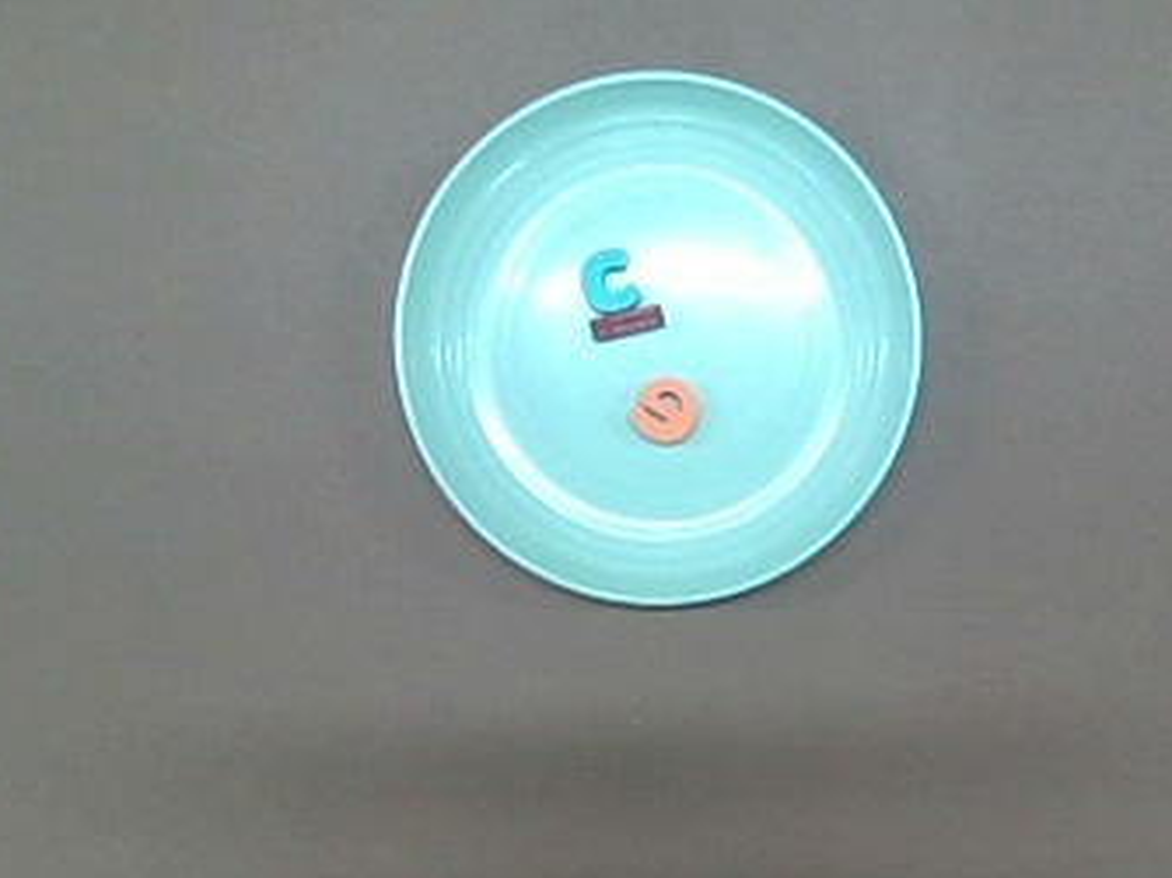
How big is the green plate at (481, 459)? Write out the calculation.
Actual size ≈ 19.9 cm
Edges: (657, 71), (657, 606)
Size in the image = 606 - 71 = 535 px
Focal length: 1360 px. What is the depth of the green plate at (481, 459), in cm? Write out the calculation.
Distance = focal length · actual size / size in the image = 1360 · 19.9 / 535 = 50.6 cm
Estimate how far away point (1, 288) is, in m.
0.530
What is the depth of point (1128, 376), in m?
0.535
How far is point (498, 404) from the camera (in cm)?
52.8
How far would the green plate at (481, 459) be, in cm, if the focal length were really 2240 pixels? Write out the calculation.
Distance = focal length · actual size / size in the image = 2240 · 19.9 / 535 = 83.3 cm
